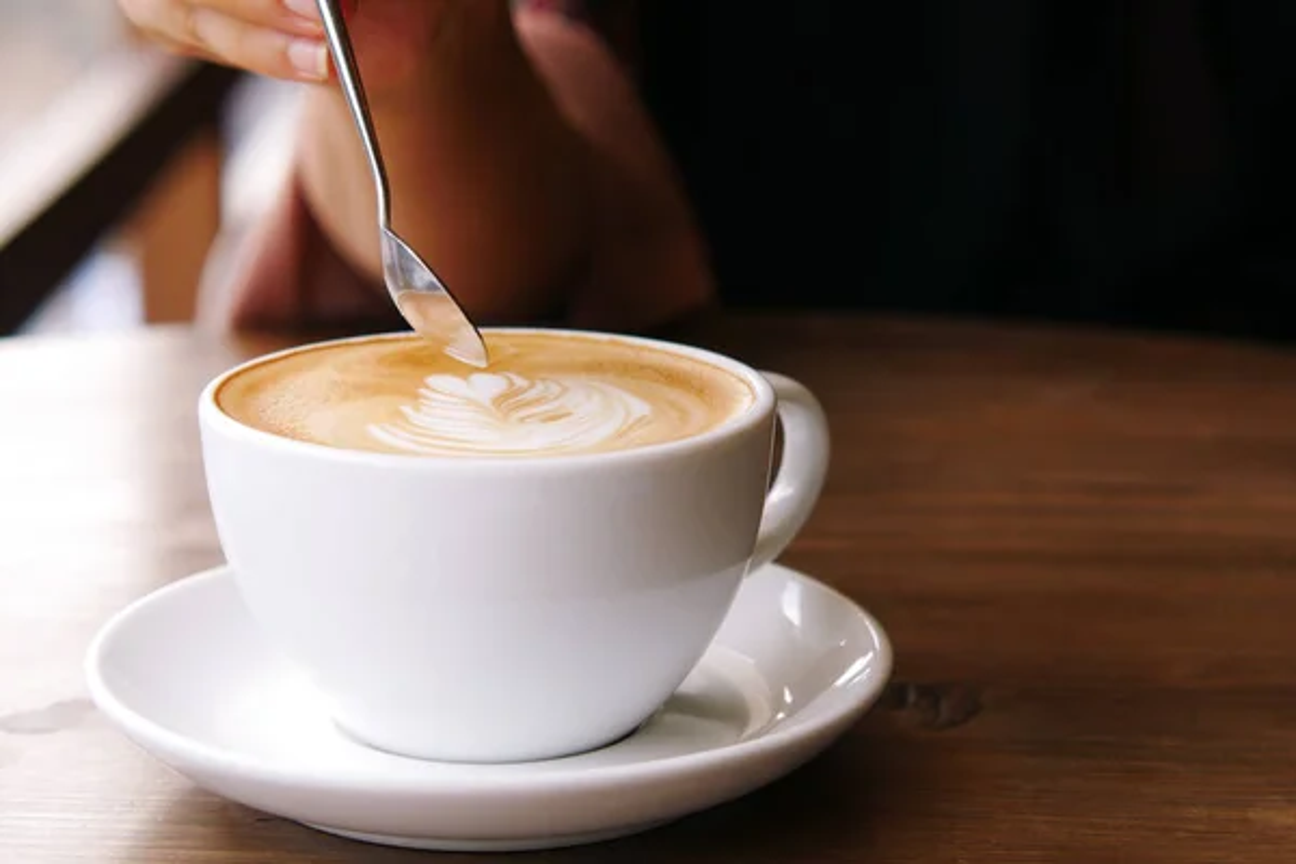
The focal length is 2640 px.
the camera and the cup handle at (793, 469) less than 30 centimetres apart? Return JSON. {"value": false}
Tell me how far into the scene the white coffee cup sits, measured from the camera. In cm, please. Return JSON. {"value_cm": 45.7}
How far does the coffee crema lie from the point of view of this shot? In cm, please. Return JSON. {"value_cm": 49.5}
How far off is the cup rim at (480, 465) from the coffee crema at (484, 400)? In cm, please. Return JSON. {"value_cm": 4.6}
Is the camera more than 90 centimetres away from the cup rim? Return JSON. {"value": false}
How far does the camera sit from the point at (713, 476)? In cm, please. Return JSON. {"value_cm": 47.3}
distance from camera to the point at (737, 666)? In cm, please. Return JSON. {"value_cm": 53.5}
